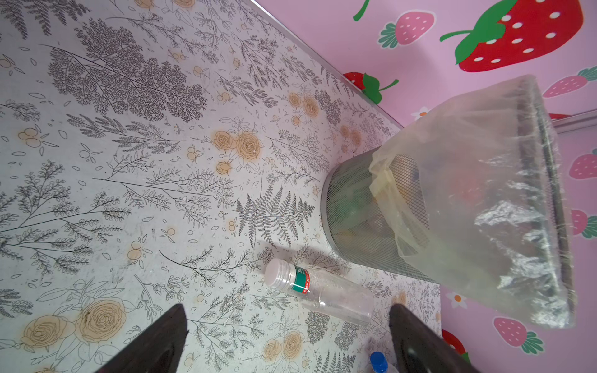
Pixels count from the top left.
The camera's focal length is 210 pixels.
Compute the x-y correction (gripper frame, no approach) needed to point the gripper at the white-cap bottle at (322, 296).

Right 4.6 cm / down 17.9 cm.

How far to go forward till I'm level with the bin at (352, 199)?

24.1 cm.

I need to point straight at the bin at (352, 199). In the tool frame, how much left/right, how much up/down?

Right 10.1 cm / down 7.6 cm.

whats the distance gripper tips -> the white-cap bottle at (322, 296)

23.8 cm.

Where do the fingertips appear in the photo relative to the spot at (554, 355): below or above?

Above.

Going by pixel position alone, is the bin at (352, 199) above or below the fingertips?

Above.

